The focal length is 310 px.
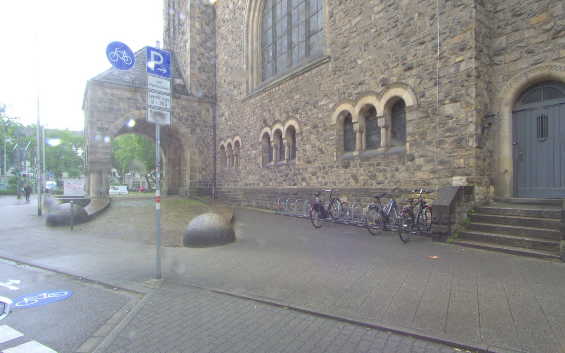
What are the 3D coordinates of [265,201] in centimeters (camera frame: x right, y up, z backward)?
(-86, -119, -1509)

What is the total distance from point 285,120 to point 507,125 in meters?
8.40

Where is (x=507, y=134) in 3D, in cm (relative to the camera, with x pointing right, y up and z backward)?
(572, 101, -776)

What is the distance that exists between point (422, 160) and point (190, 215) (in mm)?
8824

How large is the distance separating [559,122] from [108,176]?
19.0 m

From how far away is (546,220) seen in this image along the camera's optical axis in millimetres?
6029

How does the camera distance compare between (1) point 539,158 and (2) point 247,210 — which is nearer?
(1) point 539,158

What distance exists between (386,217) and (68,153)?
3664 inches

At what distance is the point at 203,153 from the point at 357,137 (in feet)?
40.4

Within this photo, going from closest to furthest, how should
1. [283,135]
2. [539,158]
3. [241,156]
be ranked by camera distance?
1. [539,158]
2. [283,135]
3. [241,156]

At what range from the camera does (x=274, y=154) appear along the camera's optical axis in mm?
14900

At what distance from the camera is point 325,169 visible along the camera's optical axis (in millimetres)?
11689

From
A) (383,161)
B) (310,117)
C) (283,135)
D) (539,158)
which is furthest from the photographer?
(283,135)

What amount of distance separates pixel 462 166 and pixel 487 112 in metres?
1.49

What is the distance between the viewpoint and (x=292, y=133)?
1408 cm

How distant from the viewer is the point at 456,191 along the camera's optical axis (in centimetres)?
684

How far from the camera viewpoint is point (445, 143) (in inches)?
312

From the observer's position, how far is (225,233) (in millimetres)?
7390

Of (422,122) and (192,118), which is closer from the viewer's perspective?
(422,122)

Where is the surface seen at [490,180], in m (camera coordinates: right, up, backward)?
(5.29, -0.09, -7.76)

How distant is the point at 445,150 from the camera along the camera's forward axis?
7.94m

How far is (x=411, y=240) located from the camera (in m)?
7.09

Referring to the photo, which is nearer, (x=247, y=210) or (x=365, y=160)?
(x=365, y=160)
